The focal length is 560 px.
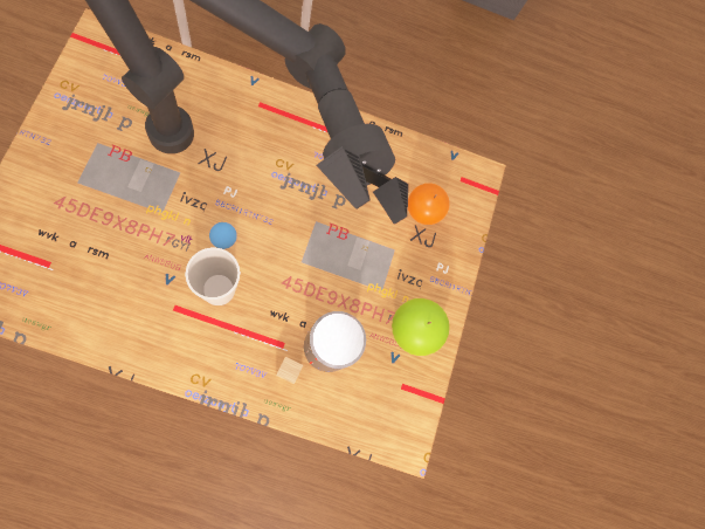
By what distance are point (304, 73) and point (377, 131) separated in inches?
5.42

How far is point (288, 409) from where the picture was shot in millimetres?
794

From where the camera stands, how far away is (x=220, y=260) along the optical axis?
0.76 meters

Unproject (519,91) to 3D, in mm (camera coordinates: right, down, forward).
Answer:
(631, -651, 2110)

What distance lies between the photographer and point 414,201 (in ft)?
2.79

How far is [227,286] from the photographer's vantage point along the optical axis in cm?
81.6

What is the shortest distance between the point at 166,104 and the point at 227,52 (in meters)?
1.34

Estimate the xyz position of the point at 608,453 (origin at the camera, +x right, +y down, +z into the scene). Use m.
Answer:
(0.834, 0.616, 1.838)

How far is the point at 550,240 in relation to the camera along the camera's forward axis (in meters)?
1.98

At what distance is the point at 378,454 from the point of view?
0.80 metres

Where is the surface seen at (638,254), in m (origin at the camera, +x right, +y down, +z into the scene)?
(1.034, -0.036, 2.029)

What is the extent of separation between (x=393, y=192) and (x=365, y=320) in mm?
253

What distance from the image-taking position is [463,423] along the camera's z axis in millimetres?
1783

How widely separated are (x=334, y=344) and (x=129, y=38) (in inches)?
17.22

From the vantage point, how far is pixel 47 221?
79.9 cm

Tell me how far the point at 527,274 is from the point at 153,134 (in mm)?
1456

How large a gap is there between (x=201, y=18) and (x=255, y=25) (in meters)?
1.54

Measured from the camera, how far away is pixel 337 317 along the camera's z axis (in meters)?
0.72
